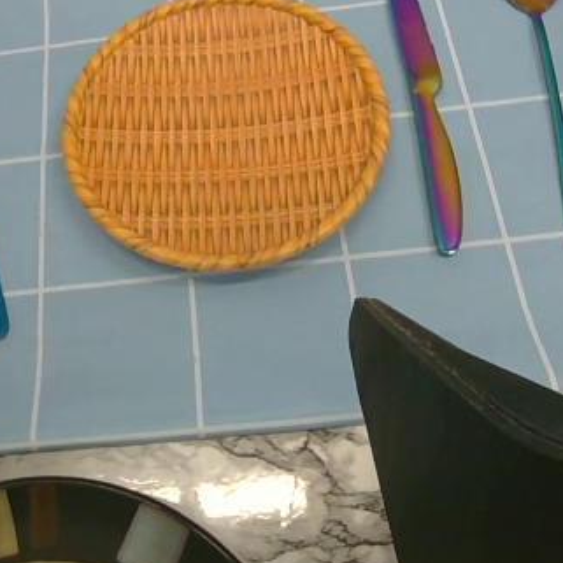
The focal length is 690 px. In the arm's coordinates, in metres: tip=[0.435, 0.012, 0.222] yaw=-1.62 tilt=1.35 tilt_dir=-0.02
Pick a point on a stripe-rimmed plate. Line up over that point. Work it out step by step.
Stripe-rimmed plate: pixel (53, 560)
Going straight down, the gripper lands at: (226, 460)
Offset right in the picture ≈ -0.071 m
Offset up in the picture ≈ -0.044 m
Picture right, in the arm's axes = (cos(yaw), sin(yaw)) = (cos(-1.62), sin(-1.62)) = (-0.049, -0.999)
Picture up, in the arm's axes = (-sin(yaw), cos(yaw)) = (0.999, -0.049)
Move = offset right × picture right + offset up × picture up = -0.071 × (-0.049, -0.999) + (-0.044) × (0.999, -0.049) = (-0.040, 0.073) m
New position = tip + move = (0.435, 0.012) + (-0.040, 0.073) = (0.395, 0.085) m
Distance to move = √((-0.040)² + 0.073²) = 0.083 m
Lined up already (within 0.02 m)? 0.083 ≥ 0.02, so no
